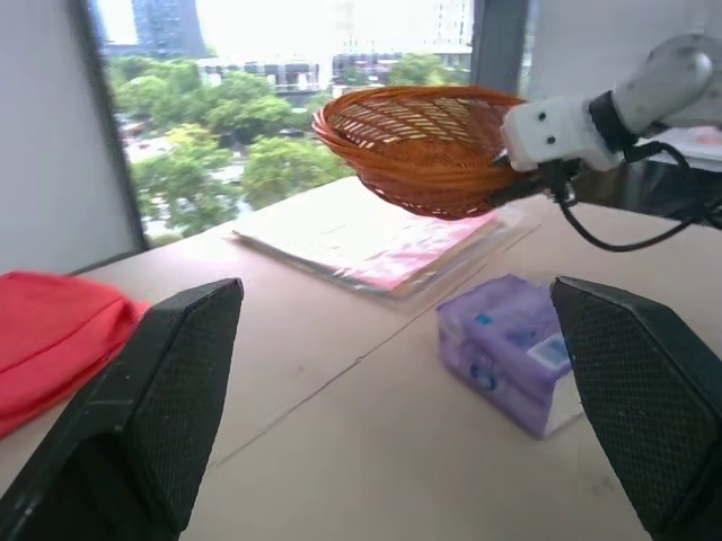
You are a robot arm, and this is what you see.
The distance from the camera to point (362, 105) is 50.0 centimetres.
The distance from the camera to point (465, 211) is 42.9 centimetres.
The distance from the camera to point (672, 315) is 7.2 centimetres.
